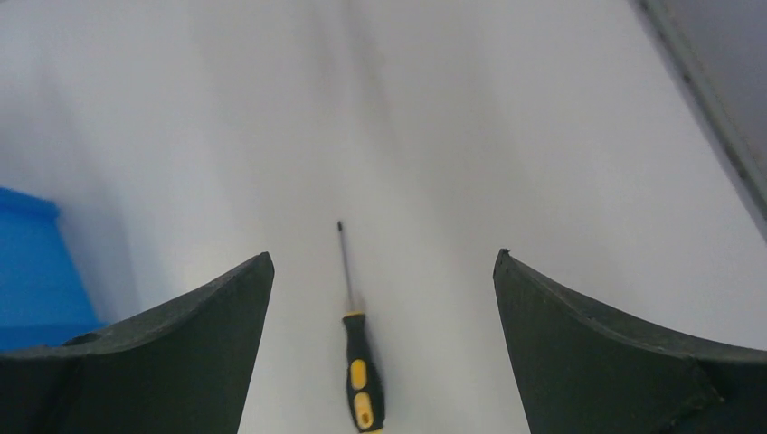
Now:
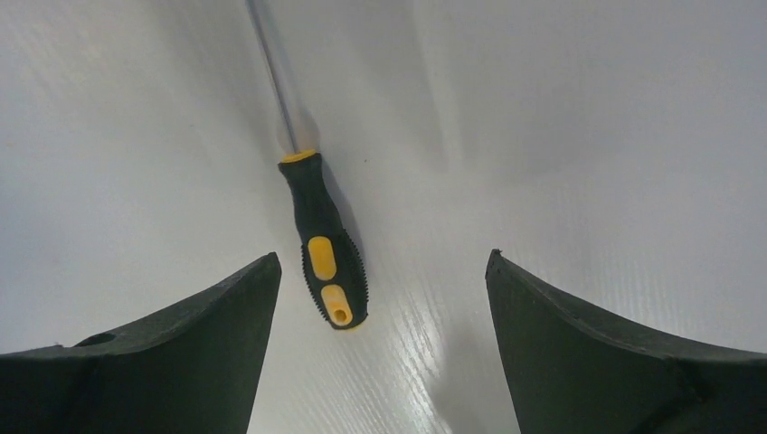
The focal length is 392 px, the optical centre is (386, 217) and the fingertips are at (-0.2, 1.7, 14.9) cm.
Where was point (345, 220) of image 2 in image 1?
[376, 360]
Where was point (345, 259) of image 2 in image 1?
[372, 377]
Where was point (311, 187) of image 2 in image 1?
[358, 330]
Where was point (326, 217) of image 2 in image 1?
[364, 350]
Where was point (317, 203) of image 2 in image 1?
[360, 340]
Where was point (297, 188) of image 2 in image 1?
[350, 331]
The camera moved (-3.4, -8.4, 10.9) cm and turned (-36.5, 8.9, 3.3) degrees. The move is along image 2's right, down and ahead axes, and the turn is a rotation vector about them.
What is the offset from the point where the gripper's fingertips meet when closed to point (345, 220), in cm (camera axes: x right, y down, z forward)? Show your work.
Match in image 1: (376, 360)
Lens distortion: small
With the camera's turn undone = (376, 360) rotated by (36.5, -8.9, -3.3) degrees = (314, 103)
Disparity in y = 103 - 220 = -117 px
Pixels from centre = 103 - 217 = -114 px
Depth = (focal length * move down - pixels from centre * move ahead) / disparity = (392 * (-8.4) - (-114) * 10.9) / (-117) = (-3292.8 - (-1242.6)) / (-117) = -2050.2 / (-117) = 17.5 cm
Right of the camera = (x - centre x) * depth / focal length = (345 - 386) * 17.5 / 392 = -1.8 cm
Down from the camera = (y - centre y) * depth / focal length = (220 - 217) * 17.5 / 392 = 0.1 cm
Offset = (right, down, depth) - fingertips = (-1.8, 0.1, 17.5) - (-0.2, 1.7, 14.9) = (-1.6, -1.6, 2.6) cm
Between the fingers? no
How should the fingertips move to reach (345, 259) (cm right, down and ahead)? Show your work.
Match in image 1: (372, 377)
Lens distortion: small
With the camera's turn undone = (372, 377) rotated by (36.5, -8.9, -3.3) degrees = (312, 120)
Disparity in y = 120 - 259 = -139 px
Pixels from centre = 120 - 217 = -97 px
Depth = (focal length * move down - pixels from centre * move ahead) / disparity = (392 * (-8.4) - (-97) * 10.9) / (-139) = (-3292.8 - (-1057.3)) / (-139) = -2235.5 / (-139) = 16.1 cm
Right of the camera = (x - centre x) * depth / focal length = (345 - 386) * 16.1 / 392 = -1.7 cm
Down from the camera = (y - centre y) * depth / focal length = (259 - 217) * 16.1 / 392 = 1.7 cm
Offset = (right, down, depth) - fingertips = (-1.7, 1.7, 16.1) - (-0.2, 1.7, 14.9) = (-1.5, 0.0, 1.2) cm
Between the fingers? maybe
